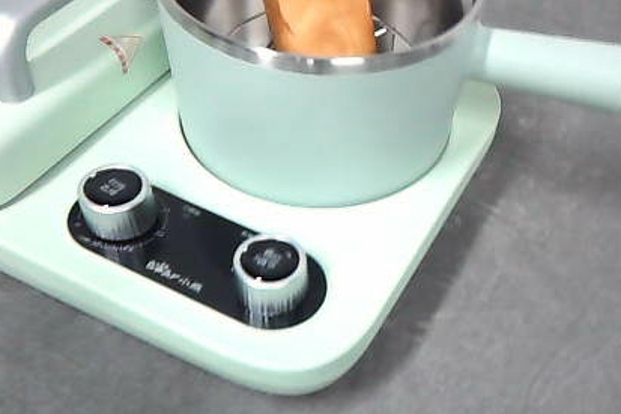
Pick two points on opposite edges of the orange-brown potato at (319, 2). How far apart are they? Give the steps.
Physical size ≈ 5.1 cm
Endpoints: (265, 5), (370, 1)
Size in the image = √((370 - 265)² + (5 - 1)²) = 105 px
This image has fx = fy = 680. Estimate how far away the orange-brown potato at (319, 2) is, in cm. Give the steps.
Depth = focal length × physical size / size in the image = 680 × 5.1 / 105 = 33.0 cm
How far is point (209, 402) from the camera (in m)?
0.341
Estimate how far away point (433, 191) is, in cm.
36.2
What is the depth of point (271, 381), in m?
0.300
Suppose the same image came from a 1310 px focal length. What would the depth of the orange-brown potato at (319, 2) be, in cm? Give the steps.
Depth = focal length × physical size / size in the image = 1310 × 5.1 / 105 = 63.6 cm
